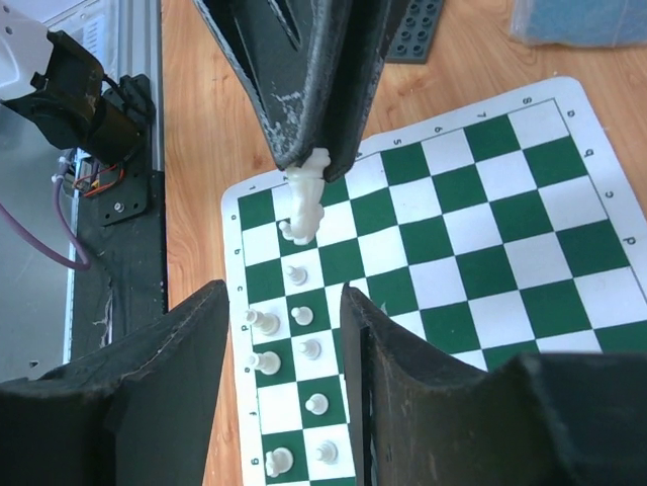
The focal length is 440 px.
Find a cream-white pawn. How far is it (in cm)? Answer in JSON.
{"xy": [264, 321], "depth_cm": 36.5}
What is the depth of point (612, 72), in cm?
34.7
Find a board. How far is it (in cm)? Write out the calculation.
Location: (484, 230)
Opposite edges: (233, 357), (638, 205)
Apparent span = sqrt((638 - 233)^2 + (357 - 205)^2) = 433 px
Physical span: about 34.0 cm
Distance from the camera = focal length * physical span / apparent span = 440 * 34.0 / 433 = 34.5 cm
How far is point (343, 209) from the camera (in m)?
0.396
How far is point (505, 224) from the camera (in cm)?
34.0
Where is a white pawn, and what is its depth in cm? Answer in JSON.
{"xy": [264, 361], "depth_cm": 35.1}
